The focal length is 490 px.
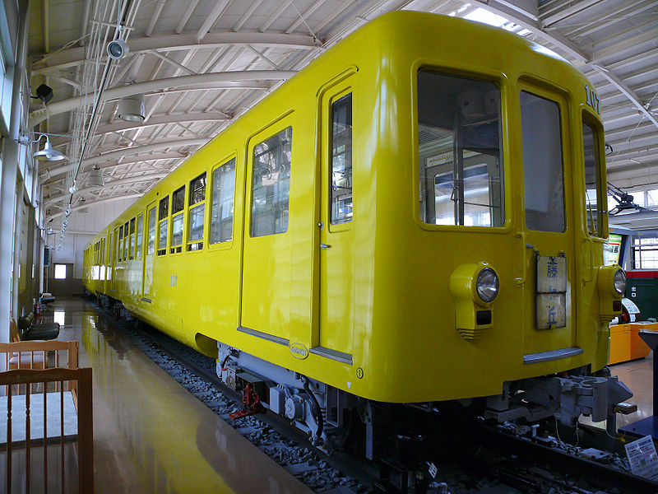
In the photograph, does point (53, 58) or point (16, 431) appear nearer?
point (16, 431)

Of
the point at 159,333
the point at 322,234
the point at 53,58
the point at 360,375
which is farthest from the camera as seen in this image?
the point at 159,333

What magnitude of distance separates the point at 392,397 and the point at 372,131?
148cm

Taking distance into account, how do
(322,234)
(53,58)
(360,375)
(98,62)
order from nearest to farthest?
(360,375)
(322,234)
(98,62)
(53,58)

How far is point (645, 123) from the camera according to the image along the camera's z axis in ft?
48.0

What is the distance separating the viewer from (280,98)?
12.9ft

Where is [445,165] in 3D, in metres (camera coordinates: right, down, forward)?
(0.74, -0.52, 3.12)

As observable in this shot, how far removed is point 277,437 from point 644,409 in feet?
14.2

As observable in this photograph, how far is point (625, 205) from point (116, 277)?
11656mm

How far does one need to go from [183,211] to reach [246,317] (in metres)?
2.71

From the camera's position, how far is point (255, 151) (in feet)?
14.1

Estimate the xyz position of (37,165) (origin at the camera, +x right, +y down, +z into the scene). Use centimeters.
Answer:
(-825, -229, 1381)

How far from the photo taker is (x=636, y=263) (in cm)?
1983

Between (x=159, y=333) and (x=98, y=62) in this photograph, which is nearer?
(x=98, y=62)

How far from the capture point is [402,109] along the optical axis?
2.76 meters

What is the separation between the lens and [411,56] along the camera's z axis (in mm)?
2818

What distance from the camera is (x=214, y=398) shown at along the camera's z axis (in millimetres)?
5742

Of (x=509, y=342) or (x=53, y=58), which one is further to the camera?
(x=53, y=58)

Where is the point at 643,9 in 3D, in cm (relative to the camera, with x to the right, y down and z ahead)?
(555, -418, 861)

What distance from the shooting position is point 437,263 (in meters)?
2.76

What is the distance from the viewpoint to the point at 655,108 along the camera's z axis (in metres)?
12.7

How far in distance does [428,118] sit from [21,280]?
1060cm

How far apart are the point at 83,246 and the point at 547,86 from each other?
119 feet
